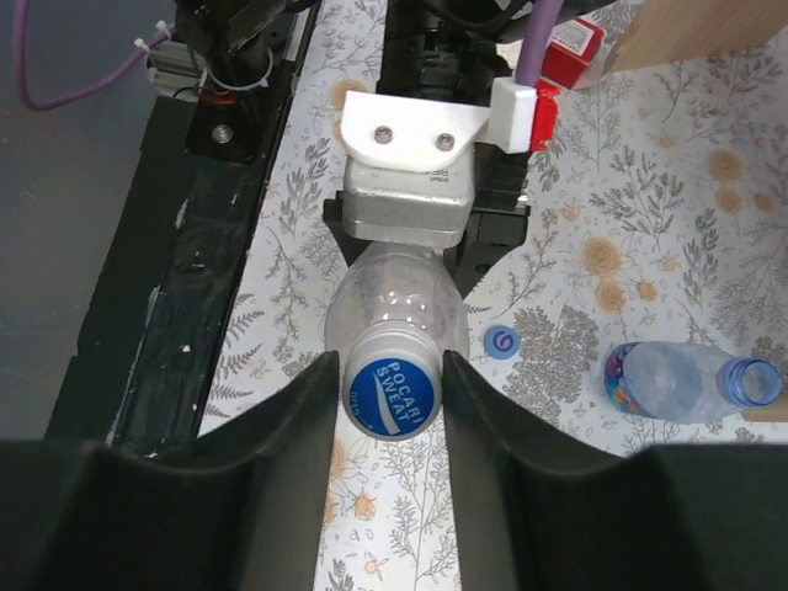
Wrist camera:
where is the blue label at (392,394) relative to the camera? answer as x, y, z in cm, using x forward, y left, z up.

[13.8, 0.1, -2.7]

Provide the 3D position vector of the bottle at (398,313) in the camera's frame, axes x forward, y left, z up, in cm.

[16.7, -0.1, -0.4]

